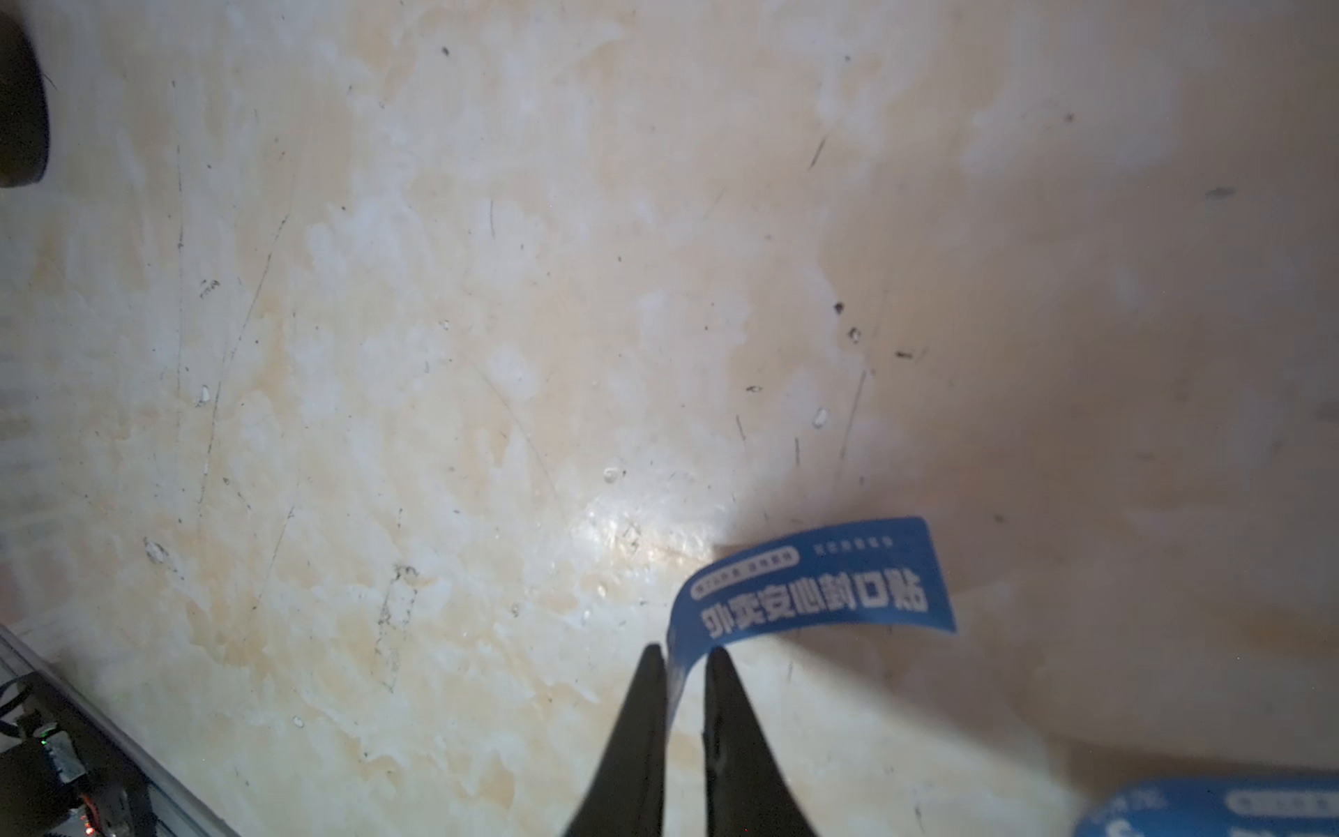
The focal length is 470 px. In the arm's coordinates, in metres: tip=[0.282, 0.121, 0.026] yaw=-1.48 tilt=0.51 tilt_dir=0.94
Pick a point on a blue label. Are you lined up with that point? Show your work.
Blue label: at (811, 579)
Where the gripper would land: (706, 630)
Gap right in the picture ≈ 0.024 m
Gap up in the picture ≈ 0.016 m
Picture right, in the arm's axes = (cos(yaw), sin(yaw)) = (cos(-1.48), sin(-1.48)) = (0.091, -0.996)
Picture up, in the arm's axes = (-sin(yaw), cos(yaw)) = (0.996, 0.091)
Move = gap right × picture right + gap up × picture up = 0.024 × (0.091, -0.996) + 0.016 × (0.996, 0.091) = (0.018, -0.022) m
New position = tip + move = (0.282, 0.121) + (0.018, -0.022) = (0.300, 0.099) m
Length of the move = √(0.018² + (-0.022)²) = 0.028 m
Lined up (within 0.02 m)? 0.028 ≥ 0.02, so no
